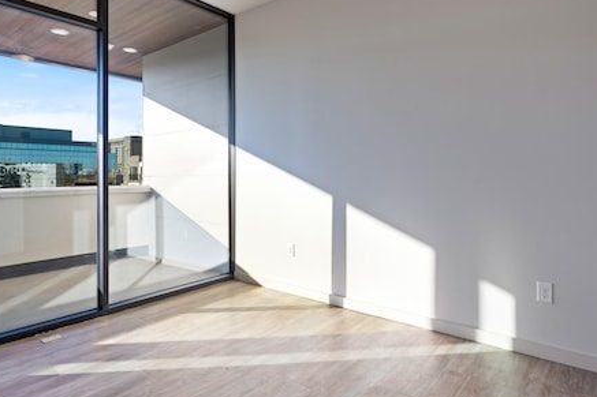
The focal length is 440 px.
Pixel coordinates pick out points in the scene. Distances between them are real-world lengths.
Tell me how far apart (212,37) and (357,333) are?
3.11m

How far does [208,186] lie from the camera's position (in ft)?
14.4

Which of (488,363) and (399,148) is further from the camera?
(399,148)

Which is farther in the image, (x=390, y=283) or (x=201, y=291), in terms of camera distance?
(x=201, y=291)

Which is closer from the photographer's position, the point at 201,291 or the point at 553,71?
the point at 553,71

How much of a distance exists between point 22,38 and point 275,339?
271 cm

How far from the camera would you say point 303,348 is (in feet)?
9.65

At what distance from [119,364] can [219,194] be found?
2086 mm

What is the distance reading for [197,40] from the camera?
4196 mm

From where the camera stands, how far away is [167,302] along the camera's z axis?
12.7 ft

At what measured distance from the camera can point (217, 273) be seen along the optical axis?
14.8 feet

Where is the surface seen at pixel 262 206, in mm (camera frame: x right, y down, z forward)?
(-348, 72, 4250)

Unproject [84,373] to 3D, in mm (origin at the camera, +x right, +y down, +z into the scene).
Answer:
(-1254, 1015, 2596)

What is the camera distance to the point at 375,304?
351cm

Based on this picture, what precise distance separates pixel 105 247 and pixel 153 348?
3.24ft

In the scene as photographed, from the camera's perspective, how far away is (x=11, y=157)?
9.47 feet

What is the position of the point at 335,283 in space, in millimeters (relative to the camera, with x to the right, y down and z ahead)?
(307, 708, 3771)

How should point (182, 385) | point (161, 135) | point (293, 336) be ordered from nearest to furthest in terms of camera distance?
point (182, 385), point (293, 336), point (161, 135)

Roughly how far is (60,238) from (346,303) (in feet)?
7.46

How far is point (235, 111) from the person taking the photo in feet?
14.6

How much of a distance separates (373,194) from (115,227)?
2091mm

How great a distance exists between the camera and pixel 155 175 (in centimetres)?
385

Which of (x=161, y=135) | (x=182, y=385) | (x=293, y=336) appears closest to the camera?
(x=182, y=385)
